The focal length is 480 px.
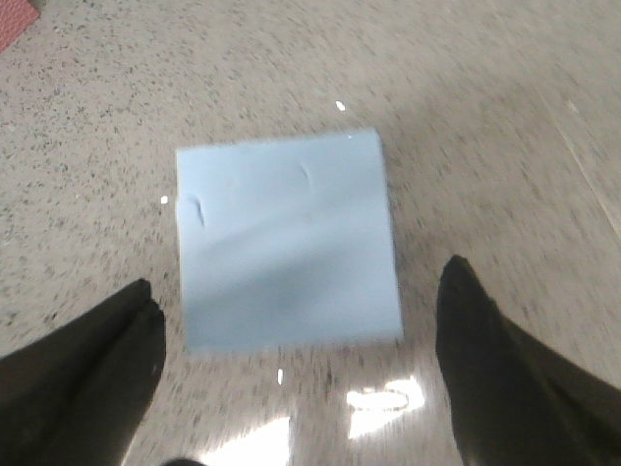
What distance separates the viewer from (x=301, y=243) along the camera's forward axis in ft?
0.423

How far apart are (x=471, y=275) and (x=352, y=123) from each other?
0.167 m

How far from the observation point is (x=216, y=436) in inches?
9.23

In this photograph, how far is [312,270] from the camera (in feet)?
0.420

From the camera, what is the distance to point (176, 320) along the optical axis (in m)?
0.242

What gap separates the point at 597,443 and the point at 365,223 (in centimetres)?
7.5

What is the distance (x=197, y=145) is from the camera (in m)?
0.256

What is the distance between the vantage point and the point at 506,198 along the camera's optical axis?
9.82 inches

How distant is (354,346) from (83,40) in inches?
8.63

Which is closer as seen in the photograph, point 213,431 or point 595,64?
point 213,431

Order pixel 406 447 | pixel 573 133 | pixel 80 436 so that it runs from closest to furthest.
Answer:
pixel 80 436 < pixel 406 447 < pixel 573 133

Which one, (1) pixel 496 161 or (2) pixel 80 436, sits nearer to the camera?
(2) pixel 80 436

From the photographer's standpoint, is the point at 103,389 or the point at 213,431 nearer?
the point at 103,389

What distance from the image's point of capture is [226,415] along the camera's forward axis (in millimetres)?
236

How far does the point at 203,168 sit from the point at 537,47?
21.7cm

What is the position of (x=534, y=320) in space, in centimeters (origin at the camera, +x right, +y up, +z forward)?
(10.9, -4.2, 24.0)

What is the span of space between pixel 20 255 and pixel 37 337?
43 mm

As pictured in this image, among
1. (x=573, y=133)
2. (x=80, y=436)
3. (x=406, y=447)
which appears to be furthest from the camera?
(x=573, y=133)

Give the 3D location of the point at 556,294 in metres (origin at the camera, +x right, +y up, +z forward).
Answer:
(0.121, -0.030, 0.242)

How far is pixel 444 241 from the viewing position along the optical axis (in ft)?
0.809

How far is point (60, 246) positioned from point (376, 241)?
18.8cm

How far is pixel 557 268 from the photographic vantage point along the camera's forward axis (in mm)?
244

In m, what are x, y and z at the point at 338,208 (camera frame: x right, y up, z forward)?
(0.008, 0.006, 0.130)
